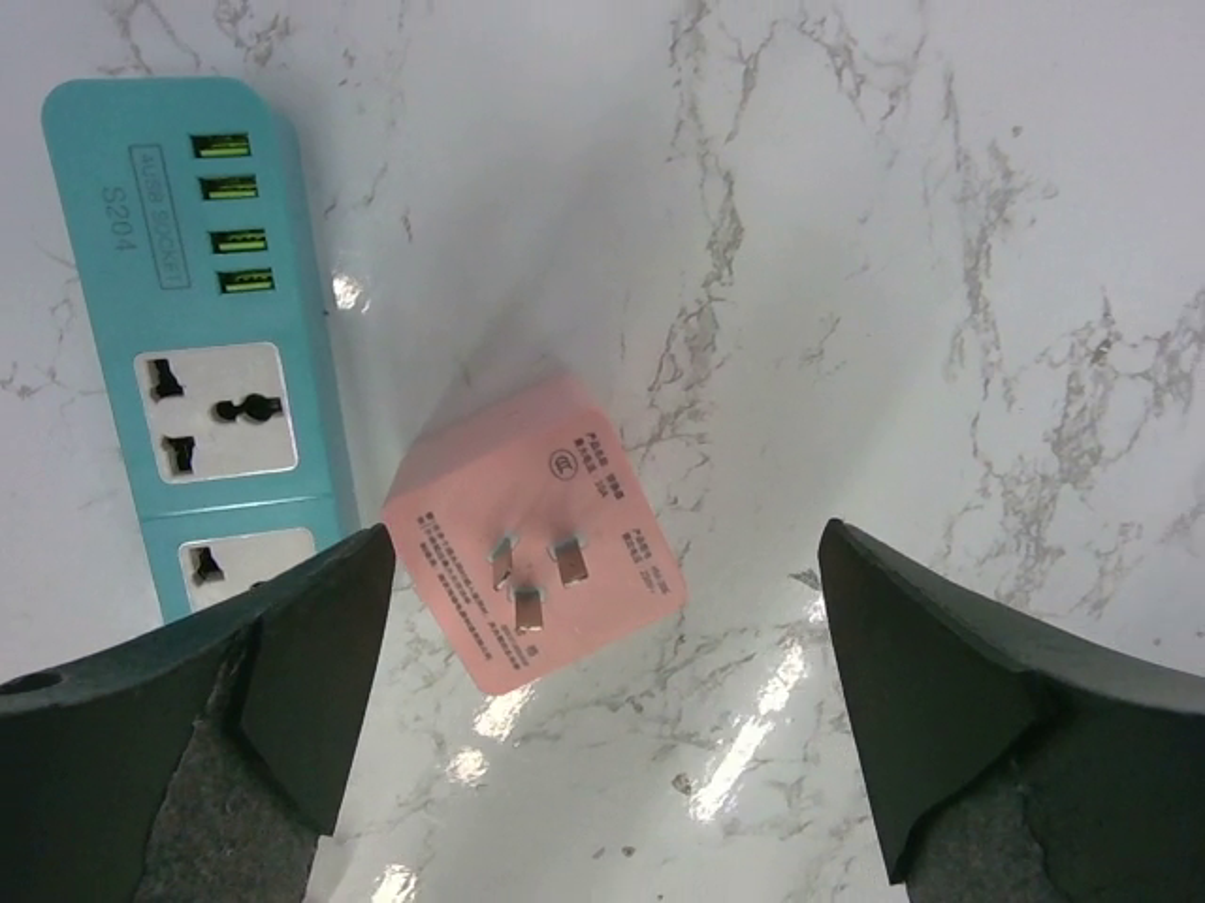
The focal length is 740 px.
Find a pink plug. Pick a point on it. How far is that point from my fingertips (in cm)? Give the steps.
Where the fingertips would meet: pixel (605, 547), depth ≈ 14.9 cm
Pink plug: pixel (535, 548), depth ≈ 18.0 cm
Ahead = object depth − fingertip depth = 18.0 − 14.9 = 3.1 cm
Right of the fingertips ≈ -1.7 cm
Down from the fingertips ≈ 0.4 cm
Straight-line distance = √(ahead² + right² + down²) = √(3.1² + (-1.7)² + 0.4²) = 3.6 cm
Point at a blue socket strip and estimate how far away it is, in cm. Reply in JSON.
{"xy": [198, 337], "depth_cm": 18.0}
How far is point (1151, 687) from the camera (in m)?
0.07
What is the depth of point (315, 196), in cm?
20.7
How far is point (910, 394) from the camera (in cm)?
26.2
